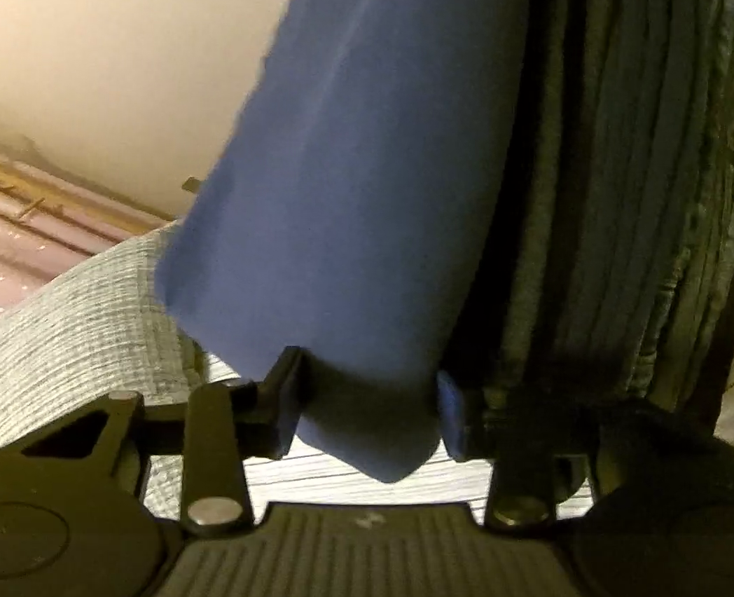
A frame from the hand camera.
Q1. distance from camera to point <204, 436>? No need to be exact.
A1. about 9 centimeters

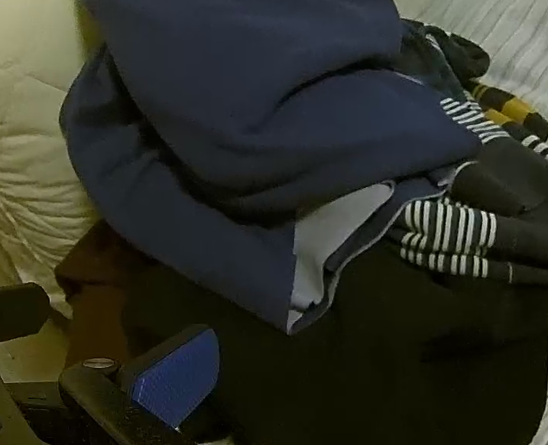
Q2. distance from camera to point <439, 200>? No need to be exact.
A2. about 43 centimeters

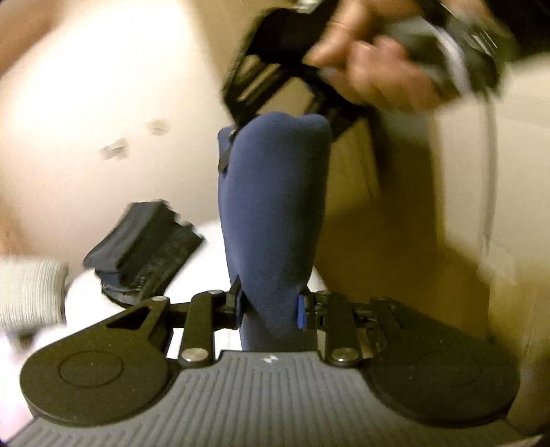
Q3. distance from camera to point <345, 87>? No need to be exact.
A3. about 16 centimeters

